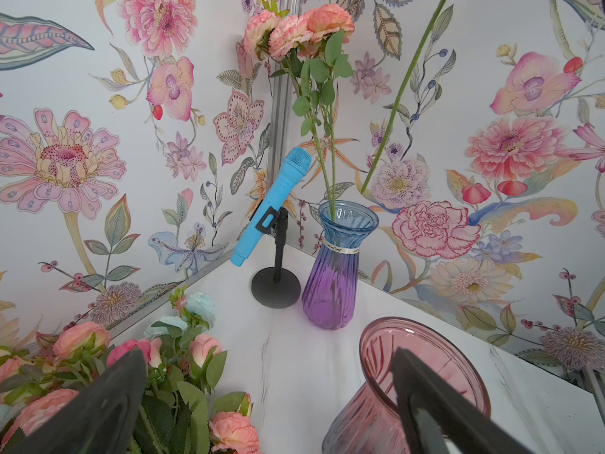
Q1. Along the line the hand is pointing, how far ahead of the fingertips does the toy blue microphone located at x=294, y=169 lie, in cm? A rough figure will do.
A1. 37

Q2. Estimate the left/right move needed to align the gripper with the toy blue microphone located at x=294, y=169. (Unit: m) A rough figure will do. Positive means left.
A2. -0.04

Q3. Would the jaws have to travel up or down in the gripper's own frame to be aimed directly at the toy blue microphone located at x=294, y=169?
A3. down

